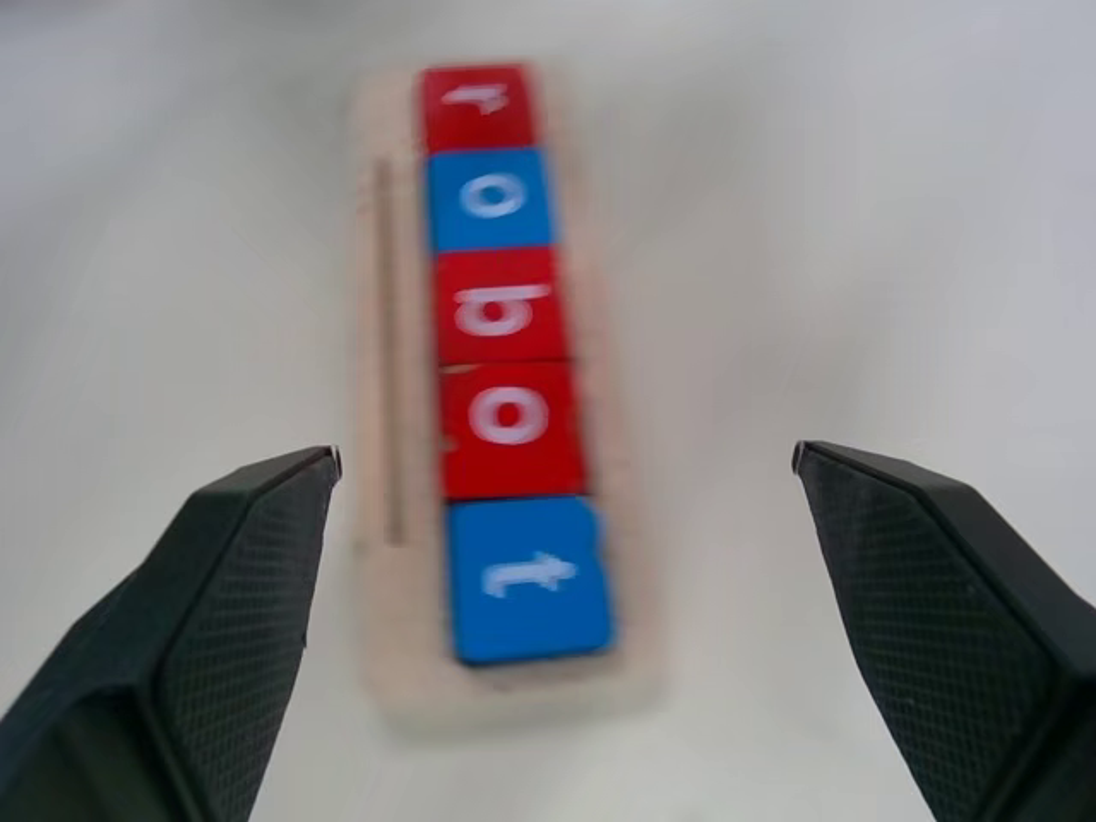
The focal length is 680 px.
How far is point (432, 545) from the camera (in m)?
0.134
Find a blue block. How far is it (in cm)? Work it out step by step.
Position in the image: (526, 574)
Opposite edges: (520, 499), (536, 657)
Apparent span = √((536 - 520)² + (657 - 499)²) = 159 px
Physical span ≈ 3.0 cm
Distance from the camera = focal length × physical span / apparent span = 680 × 3.0 / 159 = 12.8 cm
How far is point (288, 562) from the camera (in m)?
0.082
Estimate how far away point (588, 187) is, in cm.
18.0
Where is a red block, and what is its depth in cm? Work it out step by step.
Position in the image: (511, 440)
Opposite edges: (442, 434), (577, 426)
Apparent span = √((577 - 442)² + (434 - 426)²) = 135 px
Physical span ≈ 2.9 cm
Distance from the camera = focal length × physical span / apparent span = 680 × 2.9 / 135 = 14.6 cm
